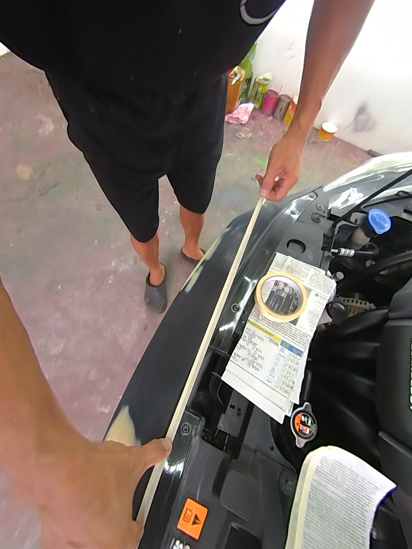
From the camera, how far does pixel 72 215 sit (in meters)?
1.22

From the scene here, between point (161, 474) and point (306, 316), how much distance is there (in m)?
0.34

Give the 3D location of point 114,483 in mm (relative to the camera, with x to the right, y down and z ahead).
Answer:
(-93, 211, 207)

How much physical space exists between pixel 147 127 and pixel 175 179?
0.24 m

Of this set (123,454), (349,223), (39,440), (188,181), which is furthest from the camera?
(188,181)

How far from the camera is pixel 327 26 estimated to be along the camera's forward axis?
31.7 centimetres

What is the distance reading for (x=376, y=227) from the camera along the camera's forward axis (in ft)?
1.58

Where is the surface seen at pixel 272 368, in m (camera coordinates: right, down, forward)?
(0.114, 0.161, 0.350)

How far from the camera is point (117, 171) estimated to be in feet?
1.60

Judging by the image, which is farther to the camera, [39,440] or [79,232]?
[79,232]

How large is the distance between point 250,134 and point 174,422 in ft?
6.64

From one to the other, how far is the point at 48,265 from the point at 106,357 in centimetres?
56.7

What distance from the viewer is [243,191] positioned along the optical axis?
1432mm

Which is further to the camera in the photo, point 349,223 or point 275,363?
point 349,223

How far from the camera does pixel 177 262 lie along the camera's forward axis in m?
1.18

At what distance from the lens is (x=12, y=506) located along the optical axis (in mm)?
789

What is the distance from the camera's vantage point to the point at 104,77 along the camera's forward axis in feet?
1.13

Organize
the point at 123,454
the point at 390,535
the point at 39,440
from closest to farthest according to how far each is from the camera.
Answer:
the point at 39,440, the point at 123,454, the point at 390,535

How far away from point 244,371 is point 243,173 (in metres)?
1.49

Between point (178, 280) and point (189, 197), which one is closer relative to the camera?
point (189, 197)

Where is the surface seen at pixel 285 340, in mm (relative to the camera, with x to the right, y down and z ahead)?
(144, 119, 370)

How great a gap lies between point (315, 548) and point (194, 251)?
3.173 ft

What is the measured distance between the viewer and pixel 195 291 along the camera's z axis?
0.43 metres
